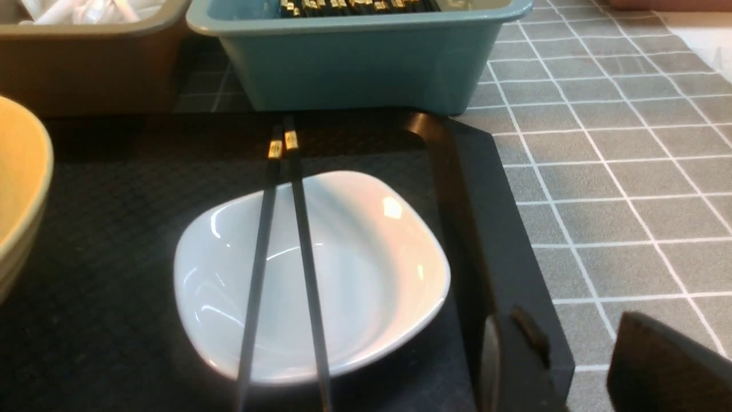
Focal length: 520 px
The distance from the camera to the surface at (197, 278) is 265 millimetres.
The surface at (356, 330) sits 260 millimetres from the camera.
By my estimate, the surface at (489, 34) is 358 millimetres from the camera.
The distance from the camera to the surface at (128, 243) is 315 millimetres.
Relative to the camera, the surface at (368, 50) sits at a depth of 360 millimetres.
A string stretched from the surface at (356, 330) to the surface at (197, 278) would measure 85 millimetres.
From the viewpoint of this photo, the surface at (366, 171) is 363 millimetres away.
The estimated depth of the surface at (24, 388) from the camera is 245 millimetres.
